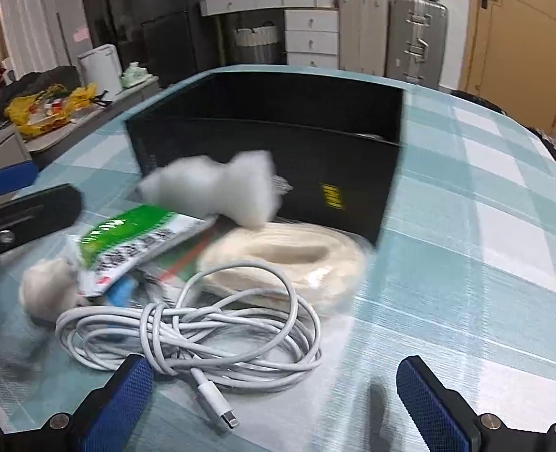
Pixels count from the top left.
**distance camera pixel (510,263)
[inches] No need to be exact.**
7

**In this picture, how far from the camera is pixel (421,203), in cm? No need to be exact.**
22

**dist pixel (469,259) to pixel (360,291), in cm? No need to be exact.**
9

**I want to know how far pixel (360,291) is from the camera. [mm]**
158

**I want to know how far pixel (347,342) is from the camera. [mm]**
135

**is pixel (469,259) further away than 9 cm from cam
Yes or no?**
yes

